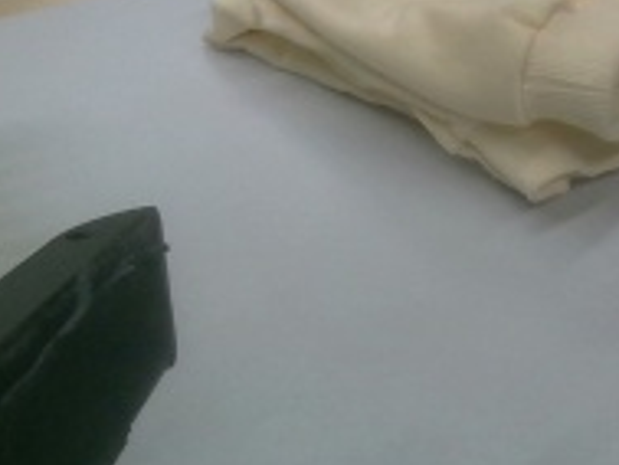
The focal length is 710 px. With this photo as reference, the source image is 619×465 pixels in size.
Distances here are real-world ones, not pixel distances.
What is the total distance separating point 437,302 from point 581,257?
48 millimetres

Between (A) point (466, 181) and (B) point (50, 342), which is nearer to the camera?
(B) point (50, 342)

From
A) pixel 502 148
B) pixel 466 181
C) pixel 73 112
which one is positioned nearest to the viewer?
pixel 502 148

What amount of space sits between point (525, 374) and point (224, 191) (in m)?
0.124

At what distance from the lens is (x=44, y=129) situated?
0.300 m

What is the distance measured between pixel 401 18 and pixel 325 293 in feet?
0.318

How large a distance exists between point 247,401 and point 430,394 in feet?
0.152

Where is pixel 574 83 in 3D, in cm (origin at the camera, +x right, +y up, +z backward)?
(7.7, 4.3, -19.6)

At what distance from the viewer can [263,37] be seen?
0.317 metres

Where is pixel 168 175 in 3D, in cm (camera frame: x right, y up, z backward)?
(-4.9, 2.1, -26.7)

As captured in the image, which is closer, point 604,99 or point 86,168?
point 604,99

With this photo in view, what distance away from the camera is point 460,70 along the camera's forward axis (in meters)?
0.217

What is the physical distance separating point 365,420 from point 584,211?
10.3 centimetres

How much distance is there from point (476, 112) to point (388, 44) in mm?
39

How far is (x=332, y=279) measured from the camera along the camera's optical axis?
8.49 inches

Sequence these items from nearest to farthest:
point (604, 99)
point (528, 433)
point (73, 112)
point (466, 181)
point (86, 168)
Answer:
1. point (528, 433)
2. point (604, 99)
3. point (466, 181)
4. point (86, 168)
5. point (73, 112)

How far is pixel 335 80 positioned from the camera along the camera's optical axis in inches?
11.37

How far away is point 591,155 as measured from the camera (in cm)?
21.7

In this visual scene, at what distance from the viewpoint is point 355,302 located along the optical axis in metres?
0.207

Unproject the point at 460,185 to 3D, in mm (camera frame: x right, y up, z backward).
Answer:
(52, 16, -241)

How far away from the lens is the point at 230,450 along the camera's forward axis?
177mm

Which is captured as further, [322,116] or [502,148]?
[322,116]

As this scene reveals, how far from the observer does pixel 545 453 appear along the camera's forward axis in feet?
0.534
